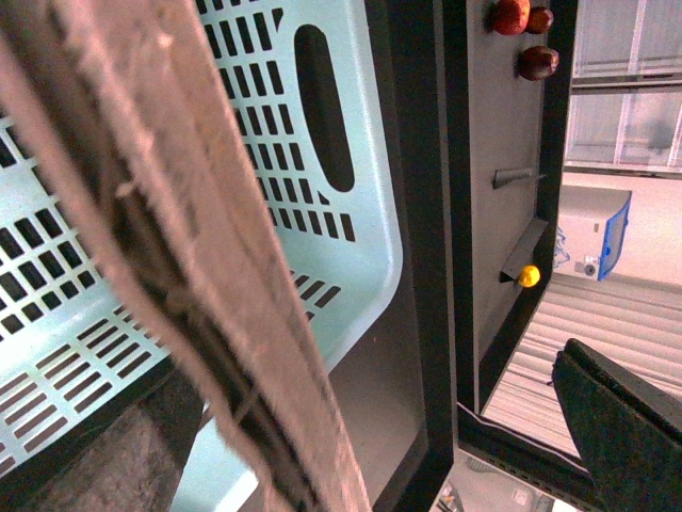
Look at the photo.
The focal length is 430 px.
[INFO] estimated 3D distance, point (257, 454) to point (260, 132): 10.9 inches.
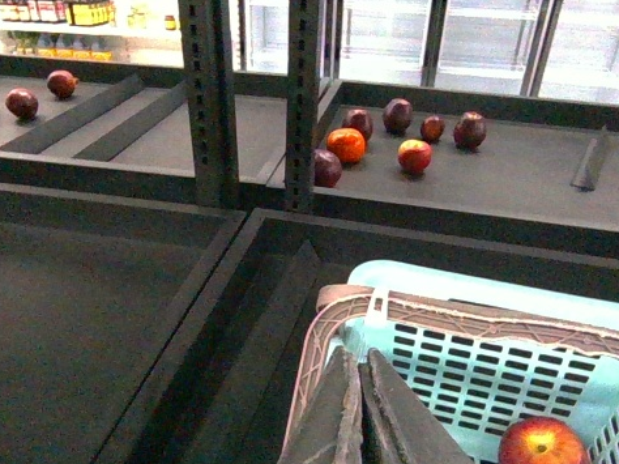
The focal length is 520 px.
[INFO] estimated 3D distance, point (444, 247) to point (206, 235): 15.1 inches.
